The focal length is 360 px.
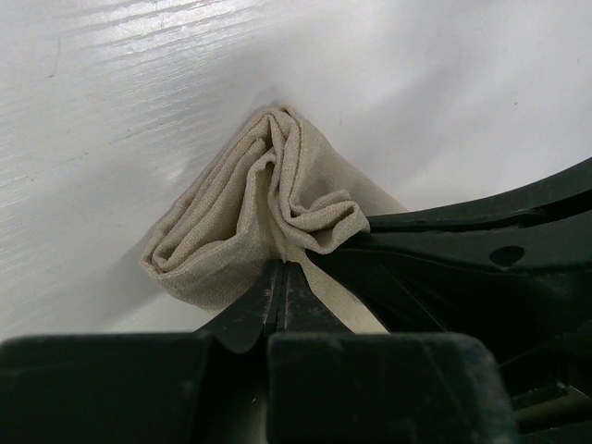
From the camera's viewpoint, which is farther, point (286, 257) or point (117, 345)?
point (286, 257)

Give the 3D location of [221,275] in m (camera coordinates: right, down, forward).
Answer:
(-0.030, 0.018, 0.140)

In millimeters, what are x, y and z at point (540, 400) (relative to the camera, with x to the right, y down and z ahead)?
(68, 49, 100)

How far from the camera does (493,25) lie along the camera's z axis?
219mm

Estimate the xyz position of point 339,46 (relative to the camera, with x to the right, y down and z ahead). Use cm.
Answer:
(1.9, -8.2, 16.3)

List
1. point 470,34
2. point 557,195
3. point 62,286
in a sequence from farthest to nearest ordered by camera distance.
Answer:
point 470,34, point 62,286, point 557,195

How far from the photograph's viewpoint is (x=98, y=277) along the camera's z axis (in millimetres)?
137

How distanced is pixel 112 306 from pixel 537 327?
146 millimetres

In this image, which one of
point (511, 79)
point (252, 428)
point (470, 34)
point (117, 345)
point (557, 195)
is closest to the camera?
point (117, 345)

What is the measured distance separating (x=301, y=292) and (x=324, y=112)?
0.098 m

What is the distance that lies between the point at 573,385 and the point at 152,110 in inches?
6.04

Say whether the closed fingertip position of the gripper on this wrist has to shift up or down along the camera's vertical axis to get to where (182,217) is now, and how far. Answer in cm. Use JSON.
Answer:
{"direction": "up", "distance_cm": 2.0}

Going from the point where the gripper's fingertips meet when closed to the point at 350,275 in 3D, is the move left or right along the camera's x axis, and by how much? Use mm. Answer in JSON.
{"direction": "right", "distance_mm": 26}

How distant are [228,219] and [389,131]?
0.351ft

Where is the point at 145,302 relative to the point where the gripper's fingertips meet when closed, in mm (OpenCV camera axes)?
(-58, 15, 1)

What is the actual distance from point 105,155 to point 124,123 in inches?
0.51

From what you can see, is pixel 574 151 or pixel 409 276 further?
pixel 574 151

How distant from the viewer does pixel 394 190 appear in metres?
0.216

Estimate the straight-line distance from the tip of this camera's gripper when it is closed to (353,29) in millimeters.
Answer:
112

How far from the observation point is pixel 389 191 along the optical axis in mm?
214

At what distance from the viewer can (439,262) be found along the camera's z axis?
0.111 m

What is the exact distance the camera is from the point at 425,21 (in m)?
0.187

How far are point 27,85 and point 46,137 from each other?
0.015 metres

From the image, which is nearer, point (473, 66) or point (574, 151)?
point (473, 66)

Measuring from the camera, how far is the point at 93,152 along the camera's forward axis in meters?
0.122

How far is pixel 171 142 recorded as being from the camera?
0.136 metres

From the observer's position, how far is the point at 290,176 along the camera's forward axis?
0.454 feet
